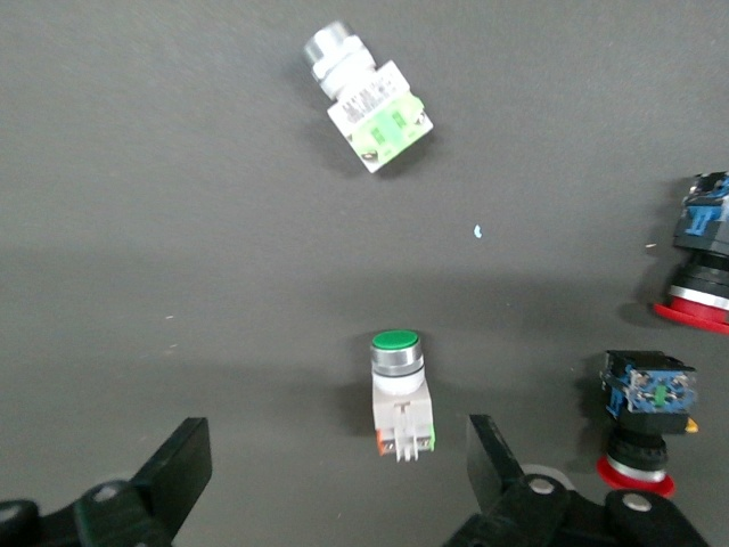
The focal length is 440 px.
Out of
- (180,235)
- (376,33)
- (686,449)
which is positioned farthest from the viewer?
(686,449)

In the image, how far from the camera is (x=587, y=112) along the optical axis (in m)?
0.224

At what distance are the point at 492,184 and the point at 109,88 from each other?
202mm

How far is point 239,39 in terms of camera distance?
216mm

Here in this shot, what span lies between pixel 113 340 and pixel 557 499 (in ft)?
0.805

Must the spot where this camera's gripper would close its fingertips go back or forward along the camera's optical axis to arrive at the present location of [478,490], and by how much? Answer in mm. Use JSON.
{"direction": "back", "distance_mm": 30}

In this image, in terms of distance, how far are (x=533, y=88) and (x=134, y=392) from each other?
27.9 cm

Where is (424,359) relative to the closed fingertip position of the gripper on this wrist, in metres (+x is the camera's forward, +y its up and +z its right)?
(0.092, 0.015, 0.043)

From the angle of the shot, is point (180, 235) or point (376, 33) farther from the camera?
point (180, 235)

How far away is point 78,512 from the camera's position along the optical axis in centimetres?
9.8

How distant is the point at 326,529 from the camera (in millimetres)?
284

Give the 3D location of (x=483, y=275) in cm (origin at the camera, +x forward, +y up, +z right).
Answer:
(24.4, 0.2, 6.4)

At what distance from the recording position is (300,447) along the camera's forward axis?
270mm

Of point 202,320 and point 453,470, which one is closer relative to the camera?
point 202,320

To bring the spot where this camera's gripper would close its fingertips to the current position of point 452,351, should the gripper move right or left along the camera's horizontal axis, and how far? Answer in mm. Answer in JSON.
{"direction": "right", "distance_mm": 59}

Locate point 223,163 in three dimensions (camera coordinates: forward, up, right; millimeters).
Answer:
(230, 60, -75)

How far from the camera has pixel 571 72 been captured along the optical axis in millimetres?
219

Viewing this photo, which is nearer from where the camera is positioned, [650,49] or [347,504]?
[650,49]

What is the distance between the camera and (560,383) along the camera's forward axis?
0.259m

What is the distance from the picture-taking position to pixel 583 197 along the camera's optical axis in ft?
0.768

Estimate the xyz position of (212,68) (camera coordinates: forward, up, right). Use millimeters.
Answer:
(219, 105, -78)

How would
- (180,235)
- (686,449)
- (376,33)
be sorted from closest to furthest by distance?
(376,33)
(180,235)
(686,449)

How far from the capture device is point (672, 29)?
0.215 meters

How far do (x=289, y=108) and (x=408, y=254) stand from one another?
0.098 metres

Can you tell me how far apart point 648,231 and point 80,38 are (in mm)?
310

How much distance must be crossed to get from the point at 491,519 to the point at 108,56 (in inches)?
10.10

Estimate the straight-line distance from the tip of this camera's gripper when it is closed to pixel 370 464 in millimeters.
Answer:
121
